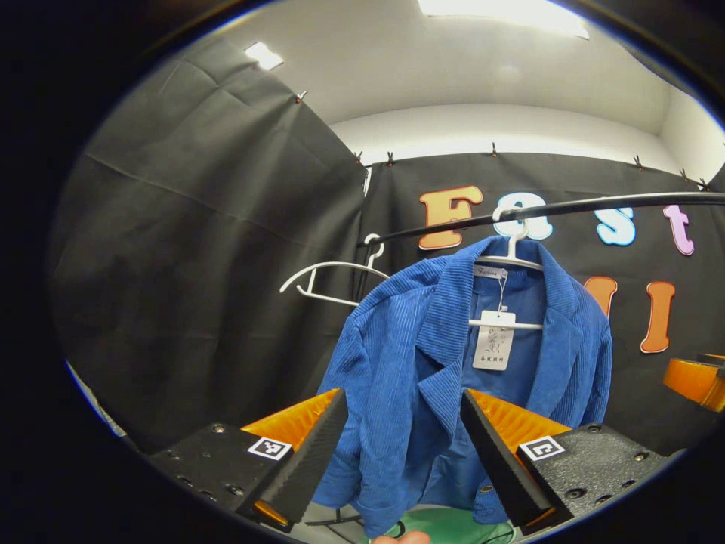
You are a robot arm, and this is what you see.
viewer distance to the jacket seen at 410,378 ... 0.249 m
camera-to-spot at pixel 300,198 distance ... 0.845 m
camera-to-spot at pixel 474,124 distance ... 1.501 m
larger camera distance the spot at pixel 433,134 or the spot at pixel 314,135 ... The spot at pixel 433,134
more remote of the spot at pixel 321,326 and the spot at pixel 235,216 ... The spot at pixel 321,326
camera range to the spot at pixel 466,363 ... 0.280 m
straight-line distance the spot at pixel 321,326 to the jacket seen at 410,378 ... 0.738 m
